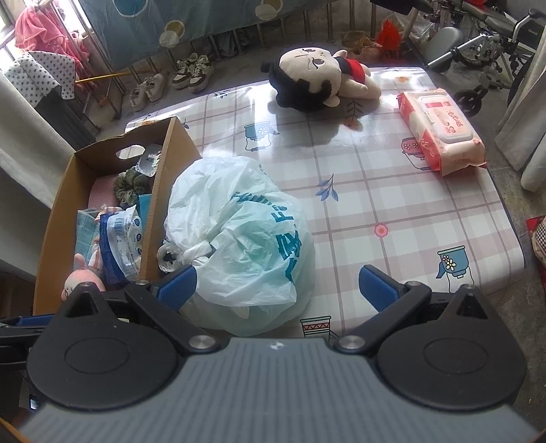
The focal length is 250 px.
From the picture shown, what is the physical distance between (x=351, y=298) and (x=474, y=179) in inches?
12.58

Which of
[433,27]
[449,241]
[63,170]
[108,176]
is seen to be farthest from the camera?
[433,27]

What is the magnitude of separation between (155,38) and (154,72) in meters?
0.317

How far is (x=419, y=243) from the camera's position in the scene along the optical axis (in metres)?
0.340

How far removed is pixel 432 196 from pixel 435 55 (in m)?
0.811

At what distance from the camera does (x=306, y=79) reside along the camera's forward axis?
16.15 inches

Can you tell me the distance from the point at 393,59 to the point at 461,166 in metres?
1.103

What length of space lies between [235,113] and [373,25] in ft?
4.803

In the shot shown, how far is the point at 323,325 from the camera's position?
1.027 ft

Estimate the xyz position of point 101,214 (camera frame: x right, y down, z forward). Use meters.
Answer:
(-0.342, 0.012, 0.416)

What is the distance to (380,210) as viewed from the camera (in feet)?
1.241

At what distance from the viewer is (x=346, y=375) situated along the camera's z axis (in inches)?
1.77

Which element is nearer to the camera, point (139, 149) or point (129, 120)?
point (139, 149)

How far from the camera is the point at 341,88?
44.6 centimetres

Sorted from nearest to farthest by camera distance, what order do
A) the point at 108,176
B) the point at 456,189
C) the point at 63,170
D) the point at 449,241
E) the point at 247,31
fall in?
the point at 449,241
the point at 456,189
the point at 108,176
the point at 63,170
the point at 247,31

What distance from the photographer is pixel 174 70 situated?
1.470m

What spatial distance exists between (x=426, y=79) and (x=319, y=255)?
1.691 feet

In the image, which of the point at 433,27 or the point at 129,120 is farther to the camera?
the point at 129,120

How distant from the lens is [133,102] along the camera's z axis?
1.321 metres

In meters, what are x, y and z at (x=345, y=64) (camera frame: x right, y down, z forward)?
(0.138, -0.286, 0.436)

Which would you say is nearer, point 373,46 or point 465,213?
point 465,213

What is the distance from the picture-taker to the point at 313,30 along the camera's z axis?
4.505 ft

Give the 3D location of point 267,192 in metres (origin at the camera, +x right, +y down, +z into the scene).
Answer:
(-0.011, -0.019, 0.313)
